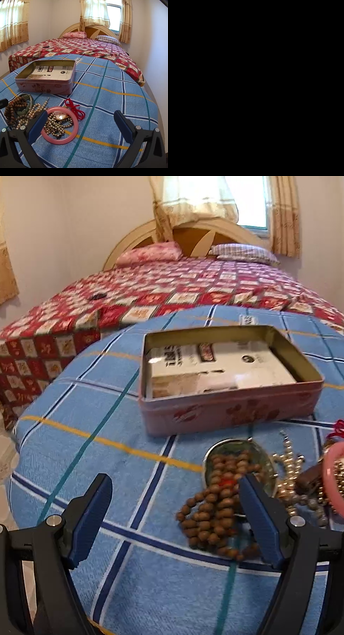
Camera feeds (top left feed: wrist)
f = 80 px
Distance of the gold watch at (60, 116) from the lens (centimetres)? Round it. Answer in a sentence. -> The gold watch at (60, 116) is at a depth of 15 cm.
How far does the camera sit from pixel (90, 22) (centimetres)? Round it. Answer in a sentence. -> The camera is separated from pixel (90, 22) by 176 cm.
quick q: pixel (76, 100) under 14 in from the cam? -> yes
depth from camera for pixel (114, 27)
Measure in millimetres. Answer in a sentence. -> Pixel (114, 27) appears at a camera distance of 1782 mm.
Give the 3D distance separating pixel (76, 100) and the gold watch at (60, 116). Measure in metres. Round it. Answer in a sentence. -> The distance of pixel (76, 100) from the gold watch at (60, 116) is about 0.07 m.
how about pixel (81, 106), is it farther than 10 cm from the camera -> yes
